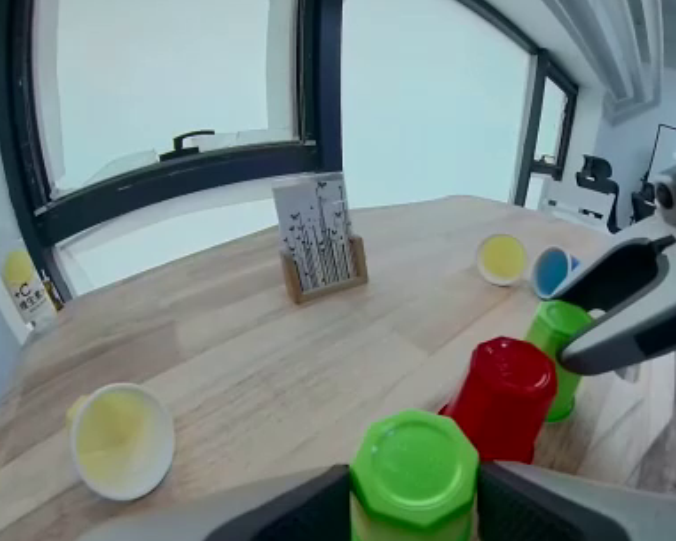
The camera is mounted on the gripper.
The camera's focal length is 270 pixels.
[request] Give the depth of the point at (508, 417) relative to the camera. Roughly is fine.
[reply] 0.09 meters.
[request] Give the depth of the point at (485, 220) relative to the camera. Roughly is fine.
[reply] 0.65 meters.
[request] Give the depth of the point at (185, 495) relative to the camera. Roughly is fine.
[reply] 0.13 meters.
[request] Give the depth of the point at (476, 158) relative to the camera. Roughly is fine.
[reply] 1.46 meters.
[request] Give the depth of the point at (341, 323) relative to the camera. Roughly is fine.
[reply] 0.29 meters.
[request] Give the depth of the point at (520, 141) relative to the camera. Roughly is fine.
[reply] 1.67 meters.
